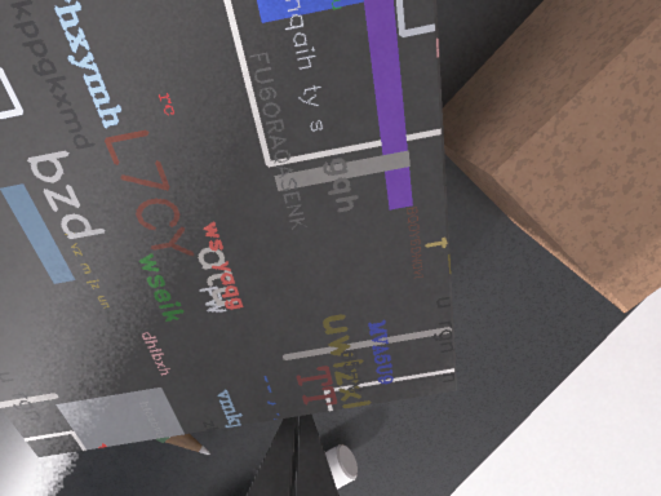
Hey, which is nearer the camera, point [589, 72] or point [527, 248]?

point [589, 72]

Estimate the distance between the camera and point [470, 268]. (Unit: millimetres)

149 millimetres

Estimate the camera's range to the box at [218, 215]. (Unit: millimetres)

89 millimetres

